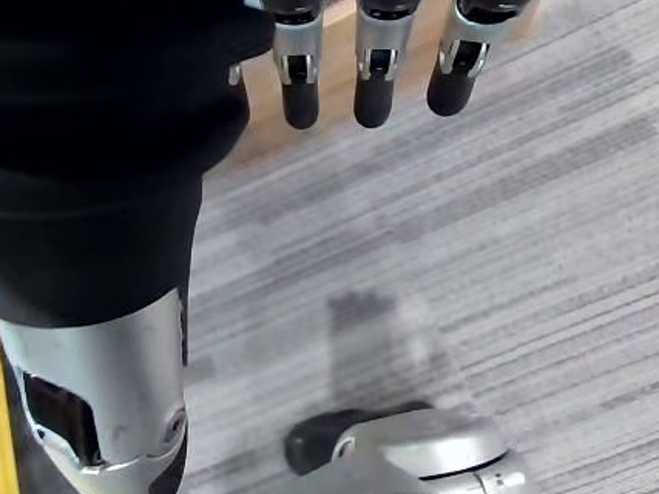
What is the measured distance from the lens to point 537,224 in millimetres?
576

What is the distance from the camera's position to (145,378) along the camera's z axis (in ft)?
0.214

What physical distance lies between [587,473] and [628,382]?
106mm

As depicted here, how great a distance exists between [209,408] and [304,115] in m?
0.520

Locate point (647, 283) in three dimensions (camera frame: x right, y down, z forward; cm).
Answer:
(35.4, 3.9, 54.4)

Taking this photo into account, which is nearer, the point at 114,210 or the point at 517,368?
the point at 114,210

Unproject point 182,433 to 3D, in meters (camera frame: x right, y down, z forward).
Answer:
(-0.026, 0.032, 0.082)

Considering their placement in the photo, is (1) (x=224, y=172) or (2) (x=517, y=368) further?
(1) (x=224, y=172)

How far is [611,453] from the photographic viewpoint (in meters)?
0.520

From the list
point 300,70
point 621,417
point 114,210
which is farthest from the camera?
point 621,417

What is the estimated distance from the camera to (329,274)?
24.01 inches

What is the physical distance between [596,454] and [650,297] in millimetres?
181

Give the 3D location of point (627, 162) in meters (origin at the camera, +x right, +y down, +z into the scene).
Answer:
(0.354, -0.101, 0.572)

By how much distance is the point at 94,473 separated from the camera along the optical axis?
0.069m

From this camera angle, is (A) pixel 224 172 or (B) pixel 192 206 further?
(A) pixel 224 172

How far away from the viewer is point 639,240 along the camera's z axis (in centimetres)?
55.4

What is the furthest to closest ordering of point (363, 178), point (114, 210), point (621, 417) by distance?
1. point (363, 178)
2. point (621, 417)
3. point (114, 210)

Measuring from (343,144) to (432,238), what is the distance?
0.586 ft

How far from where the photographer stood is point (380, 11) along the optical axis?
0.140 meters

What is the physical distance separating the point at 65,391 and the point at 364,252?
553 millimetres

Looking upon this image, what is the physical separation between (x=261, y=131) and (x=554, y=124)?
37.5 cm

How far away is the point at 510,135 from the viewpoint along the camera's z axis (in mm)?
604

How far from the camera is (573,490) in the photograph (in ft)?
1.705
